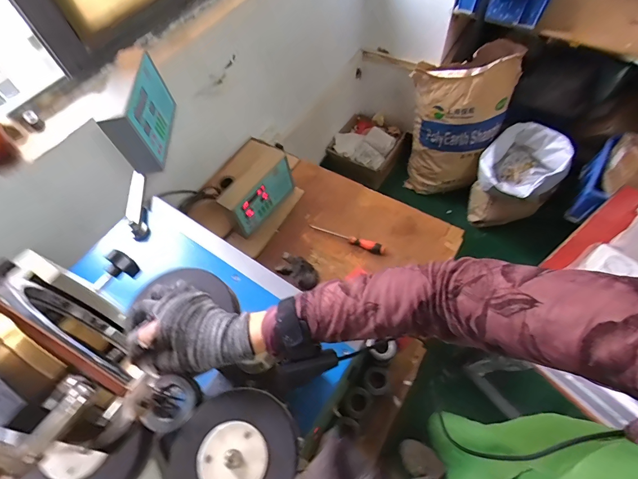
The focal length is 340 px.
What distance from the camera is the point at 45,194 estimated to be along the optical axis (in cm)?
74.1

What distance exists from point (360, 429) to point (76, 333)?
0.544 meters

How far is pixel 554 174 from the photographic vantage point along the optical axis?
1.289 meters

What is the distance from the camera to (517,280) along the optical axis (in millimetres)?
276

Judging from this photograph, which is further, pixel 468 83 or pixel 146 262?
pixel 468 83

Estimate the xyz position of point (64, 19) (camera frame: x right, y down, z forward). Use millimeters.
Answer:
(-516, -446, 694)

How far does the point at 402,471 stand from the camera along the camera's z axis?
117.4 cm

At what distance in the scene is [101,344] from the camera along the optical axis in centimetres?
51.0

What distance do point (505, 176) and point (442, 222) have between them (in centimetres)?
84.7

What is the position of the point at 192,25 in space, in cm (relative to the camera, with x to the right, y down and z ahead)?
(-33.5, -56.7, 90.5)

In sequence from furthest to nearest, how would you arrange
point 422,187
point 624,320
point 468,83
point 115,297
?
point 422,187 > point 468,83 > point 115,297 > point 624,320

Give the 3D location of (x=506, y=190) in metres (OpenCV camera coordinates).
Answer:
(0.758, -0.197, 1.380)

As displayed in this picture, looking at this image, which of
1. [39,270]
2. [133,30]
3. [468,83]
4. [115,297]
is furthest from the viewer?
[468,83]

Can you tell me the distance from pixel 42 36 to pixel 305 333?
80.3 centimetres

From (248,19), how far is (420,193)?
1110 mm

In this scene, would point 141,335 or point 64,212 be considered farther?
point 64,212

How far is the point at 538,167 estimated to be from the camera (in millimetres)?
1489

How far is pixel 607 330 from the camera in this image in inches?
8.57

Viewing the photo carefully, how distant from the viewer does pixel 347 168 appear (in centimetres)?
170.2

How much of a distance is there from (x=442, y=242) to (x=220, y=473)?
769 mm

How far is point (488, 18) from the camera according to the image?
1218mm

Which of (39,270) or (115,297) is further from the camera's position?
(115,297)

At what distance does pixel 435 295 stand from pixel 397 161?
1430 millimetres
